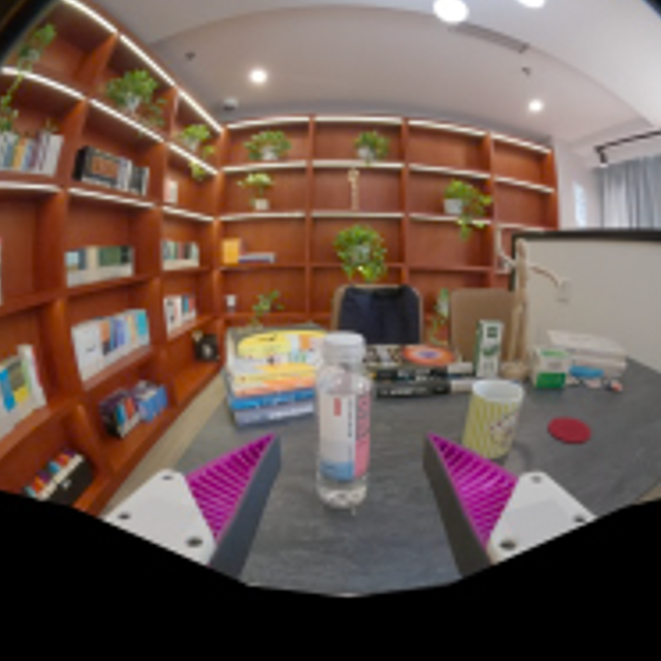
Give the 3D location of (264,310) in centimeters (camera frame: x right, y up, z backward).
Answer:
(-58.9, 17.0, -273.1)

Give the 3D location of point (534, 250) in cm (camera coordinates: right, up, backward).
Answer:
(101.1, 38.8, -126.1)

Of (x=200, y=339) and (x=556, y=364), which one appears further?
(x=200, y=339)

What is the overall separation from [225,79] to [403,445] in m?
2.67

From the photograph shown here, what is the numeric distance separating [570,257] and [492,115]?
81.64 inches

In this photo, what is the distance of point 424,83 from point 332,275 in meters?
1.89

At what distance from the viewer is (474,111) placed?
2.08 meters

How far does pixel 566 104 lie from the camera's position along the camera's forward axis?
1.44 m

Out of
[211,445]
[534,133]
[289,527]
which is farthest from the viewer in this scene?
[534,133]

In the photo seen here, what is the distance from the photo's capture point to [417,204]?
99.82 inches

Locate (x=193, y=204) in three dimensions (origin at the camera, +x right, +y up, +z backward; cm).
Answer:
(-130.0, 115.5, -253.3)

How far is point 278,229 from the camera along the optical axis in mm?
2674

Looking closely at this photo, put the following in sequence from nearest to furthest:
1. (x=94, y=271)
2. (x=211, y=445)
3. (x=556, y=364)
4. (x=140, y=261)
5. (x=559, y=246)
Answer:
(x=211, y=445)
(x=556, y=364)
(x=559, y=246)
(x=94, y=271)
(x=140, y=261)

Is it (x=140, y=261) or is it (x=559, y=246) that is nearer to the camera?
(x=559, y=246)

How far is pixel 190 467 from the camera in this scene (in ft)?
1.21

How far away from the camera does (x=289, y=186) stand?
257.2 centimetres

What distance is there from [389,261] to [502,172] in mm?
1509

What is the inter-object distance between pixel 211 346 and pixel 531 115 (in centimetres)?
374.7

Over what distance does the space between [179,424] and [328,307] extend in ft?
5.40

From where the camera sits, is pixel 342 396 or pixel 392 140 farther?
pixel 392 140

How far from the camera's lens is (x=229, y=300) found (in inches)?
111.16

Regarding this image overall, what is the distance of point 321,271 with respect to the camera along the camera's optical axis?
9.054 feet

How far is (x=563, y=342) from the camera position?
0.63 meters
